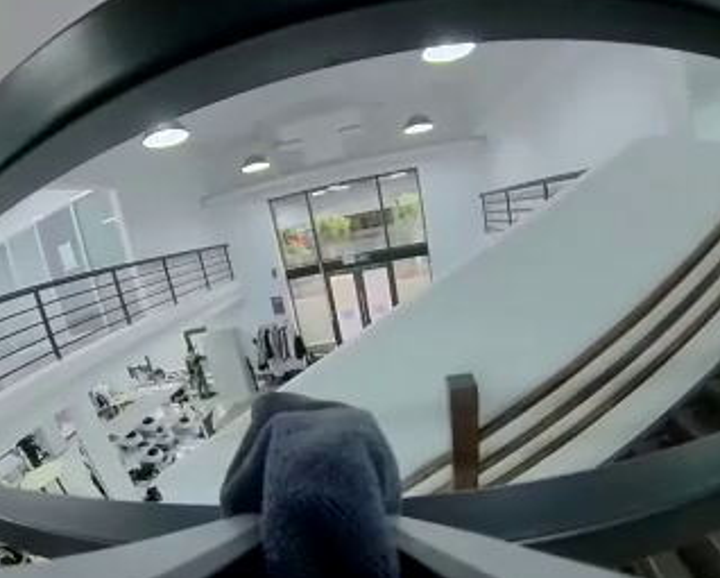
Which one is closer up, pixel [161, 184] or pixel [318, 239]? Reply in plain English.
Pixel [161, 184] is closest.

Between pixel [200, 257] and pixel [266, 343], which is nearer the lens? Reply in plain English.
Pixel [200, 257] is in front.

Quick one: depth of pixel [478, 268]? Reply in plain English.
Estimated at 5.0ft.

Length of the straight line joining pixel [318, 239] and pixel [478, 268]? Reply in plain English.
Around 21.7ft, point to point.

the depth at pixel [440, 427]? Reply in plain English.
Maybe 5.5ft.

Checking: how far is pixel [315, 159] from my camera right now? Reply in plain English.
Looks like 18.8ft.

